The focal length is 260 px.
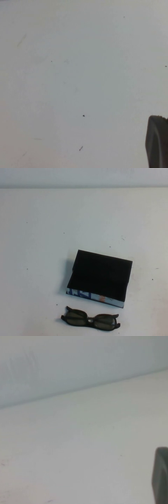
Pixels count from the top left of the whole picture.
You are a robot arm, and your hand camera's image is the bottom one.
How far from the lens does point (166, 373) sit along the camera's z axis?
2.688 feet

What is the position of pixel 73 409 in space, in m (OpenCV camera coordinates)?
(-0.029, -0.029, 0.707)

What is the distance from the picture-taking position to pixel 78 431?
593 mm

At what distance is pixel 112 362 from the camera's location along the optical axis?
785 mm

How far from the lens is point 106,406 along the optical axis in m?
0.684

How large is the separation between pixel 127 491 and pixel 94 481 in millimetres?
59

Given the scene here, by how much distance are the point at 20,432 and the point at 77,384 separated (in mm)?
253

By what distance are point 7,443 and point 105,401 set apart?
0.284 meters

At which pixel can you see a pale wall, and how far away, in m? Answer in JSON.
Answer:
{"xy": [68, 350], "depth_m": 0.735}

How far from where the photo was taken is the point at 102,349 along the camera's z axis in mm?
755

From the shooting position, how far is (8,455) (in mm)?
558

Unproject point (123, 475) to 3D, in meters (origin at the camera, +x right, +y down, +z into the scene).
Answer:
(0.064, 0.092, 0.432)

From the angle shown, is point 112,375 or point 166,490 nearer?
point 166,490

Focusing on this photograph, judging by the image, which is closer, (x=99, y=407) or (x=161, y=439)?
(x=161, y=439)

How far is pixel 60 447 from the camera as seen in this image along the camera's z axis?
54.4 centimetres

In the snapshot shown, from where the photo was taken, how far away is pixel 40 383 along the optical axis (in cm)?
77.3

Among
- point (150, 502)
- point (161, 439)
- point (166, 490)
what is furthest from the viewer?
point (161, 439)

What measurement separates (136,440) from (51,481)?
7.25 inches
